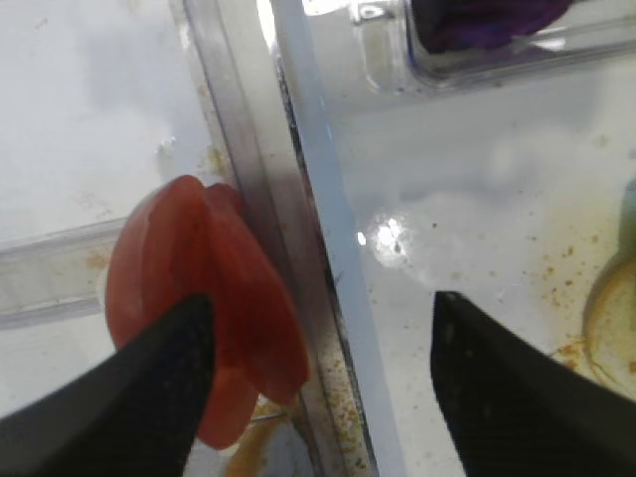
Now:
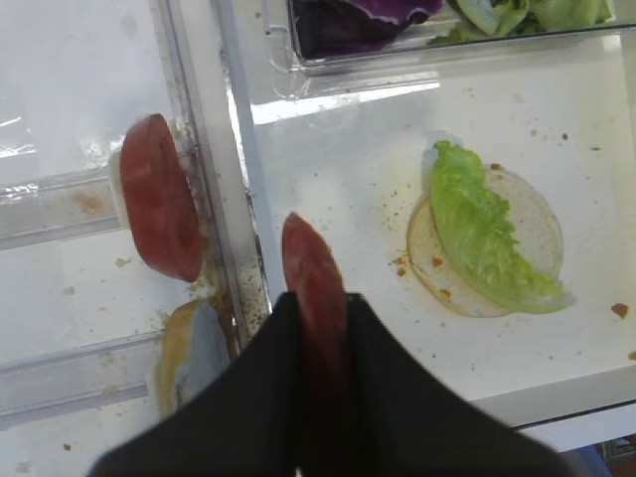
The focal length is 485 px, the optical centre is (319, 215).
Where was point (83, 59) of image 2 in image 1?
[72, 60]
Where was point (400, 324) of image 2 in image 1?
hidden
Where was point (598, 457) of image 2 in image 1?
out of view
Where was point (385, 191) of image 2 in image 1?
[551, 248]
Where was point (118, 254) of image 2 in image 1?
hidden
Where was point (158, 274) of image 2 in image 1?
hidden
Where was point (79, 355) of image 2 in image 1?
hidden
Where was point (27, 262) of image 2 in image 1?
[48, 340]
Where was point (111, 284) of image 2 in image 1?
hidden
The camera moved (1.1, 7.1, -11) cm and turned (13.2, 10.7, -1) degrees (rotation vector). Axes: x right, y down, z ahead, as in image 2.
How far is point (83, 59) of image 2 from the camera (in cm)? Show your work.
In image 1: (72, 60)
Lens distortion: small
With the camera's turn undone = (72, 60) rotated by (-13.2, -10.7, 1) degrees = (-37, 160)
Shift in x = -37 - 83 = -120 px
Pixels from centre = -37 - 319 = -356 px
Depth = (focal length * move right - pixels from centre * move ahead) / shift = (485 * 1.1 - (-356) * (-11)) / (-120) = (533.5 - 3916) / (-120) = -3382.5 / (-120) = 28.2 cm
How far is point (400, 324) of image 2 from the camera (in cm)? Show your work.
In image 1: hidden, so can't triangulate
Estimated depth: about 30.3 cm
